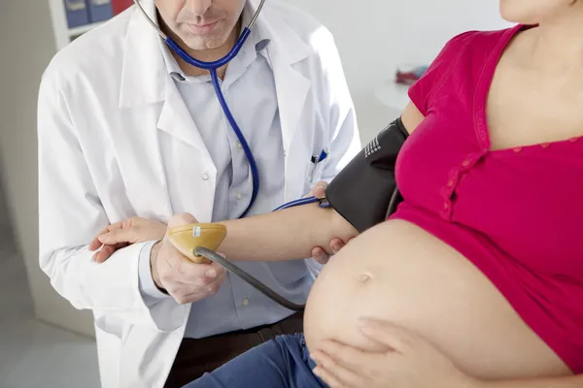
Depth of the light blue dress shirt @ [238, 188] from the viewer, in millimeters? roughly 1433 millimeters
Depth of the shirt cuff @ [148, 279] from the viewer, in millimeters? roughly 1293 millimeters
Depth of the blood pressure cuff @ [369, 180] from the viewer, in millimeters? roughly 1276 millimeters
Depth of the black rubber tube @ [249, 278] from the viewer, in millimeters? roughly 1156 millimeters
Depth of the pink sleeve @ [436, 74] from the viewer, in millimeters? roughly 1227 millimeters
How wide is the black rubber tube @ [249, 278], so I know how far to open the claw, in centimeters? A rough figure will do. roughly 1 centimeter
